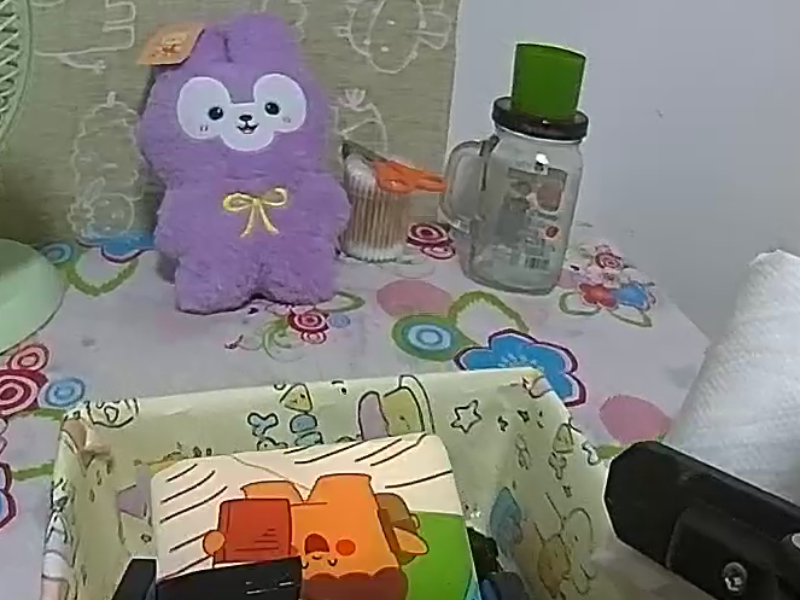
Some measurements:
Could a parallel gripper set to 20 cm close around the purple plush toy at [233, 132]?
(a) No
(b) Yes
b
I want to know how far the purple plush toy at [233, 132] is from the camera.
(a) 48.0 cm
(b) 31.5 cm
a
